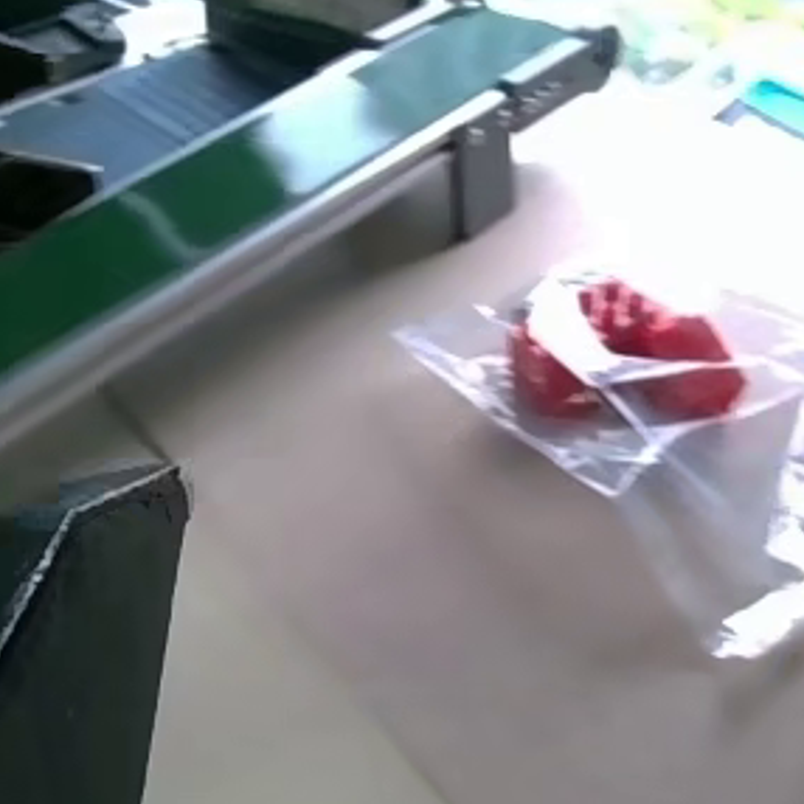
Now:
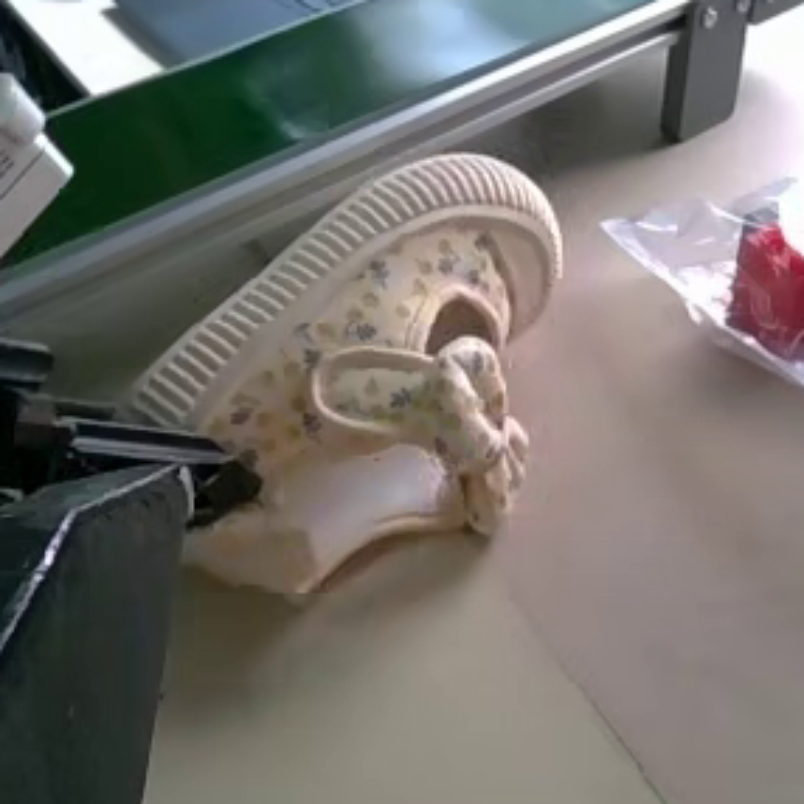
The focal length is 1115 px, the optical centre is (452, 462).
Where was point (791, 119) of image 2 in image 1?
[567, 203]
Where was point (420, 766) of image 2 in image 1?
out of view
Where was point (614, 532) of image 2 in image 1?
[409, 602]
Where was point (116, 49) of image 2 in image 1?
out of view
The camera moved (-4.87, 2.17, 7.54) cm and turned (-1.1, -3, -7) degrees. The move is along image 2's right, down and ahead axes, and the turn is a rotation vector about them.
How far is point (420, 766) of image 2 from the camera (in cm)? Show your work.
Same point in image 1: out of view, so can't triangulate
Estimated depth ≈ 28.0 cm
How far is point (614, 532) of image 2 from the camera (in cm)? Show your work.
Same point in image 1: (409, 602)
Lens distortion: small
With the camera's turn undone = (409, 602) rotated by (1.1, 3, 7) degrees = (452, 578)
Shift in x = 452 − 614 = -162 px
Pixels from centre = 452 − 452 = 0 px
Depth = (focal length × move right − pixels from centre × move ahead) / shift = (1115 × (-4.87) − 0 × 7.54) / (-162) = (-5430.05 − 0) / (-162) = -5430.05 / (-162) = 33.5 cm
